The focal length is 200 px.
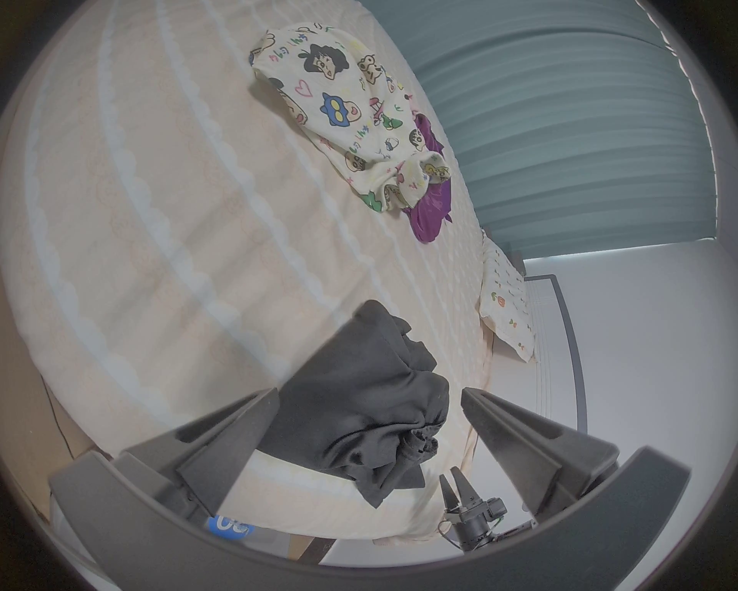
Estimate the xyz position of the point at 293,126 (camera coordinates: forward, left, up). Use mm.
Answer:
(172, 83, 188)

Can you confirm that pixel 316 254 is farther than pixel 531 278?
No

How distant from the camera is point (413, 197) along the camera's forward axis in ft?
0.84

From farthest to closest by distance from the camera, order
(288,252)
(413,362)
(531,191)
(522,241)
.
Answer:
(522,241), (531,191), (413,362), (288,252)

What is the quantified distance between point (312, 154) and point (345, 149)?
4.7 cm

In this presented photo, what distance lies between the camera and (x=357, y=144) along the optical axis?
0.699 feet

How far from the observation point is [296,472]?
14.1cm

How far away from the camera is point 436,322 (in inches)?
15.63

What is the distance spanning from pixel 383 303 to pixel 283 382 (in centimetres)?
15.7

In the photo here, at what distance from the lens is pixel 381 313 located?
0.22 meters

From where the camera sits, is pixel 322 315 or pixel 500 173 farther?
pixel 500 173

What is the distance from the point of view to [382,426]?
0.20 meters

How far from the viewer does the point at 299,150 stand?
178 mm

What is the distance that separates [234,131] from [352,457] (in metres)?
0.32

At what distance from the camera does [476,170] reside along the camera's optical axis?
1.17m

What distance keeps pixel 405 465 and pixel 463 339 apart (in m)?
0.42

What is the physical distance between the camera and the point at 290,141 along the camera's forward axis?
0.17 meters

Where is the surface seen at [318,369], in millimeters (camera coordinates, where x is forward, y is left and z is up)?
(170, 45, -66)

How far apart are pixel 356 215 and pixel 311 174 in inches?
2.89

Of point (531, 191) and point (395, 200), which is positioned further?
point (531, 191)

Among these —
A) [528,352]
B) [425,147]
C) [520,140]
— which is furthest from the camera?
[520,140]

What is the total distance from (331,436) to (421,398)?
0.15 metres

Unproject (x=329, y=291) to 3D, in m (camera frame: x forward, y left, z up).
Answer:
(0.199, 0.039, 0.005)
